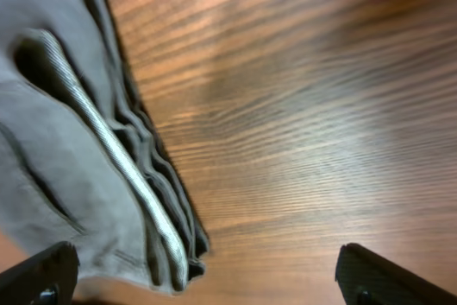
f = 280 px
how far from the grey cloth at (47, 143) are the gripper tips right now
Answer in cm. No need to be exact. -> 18 centimeters from the fingertips.
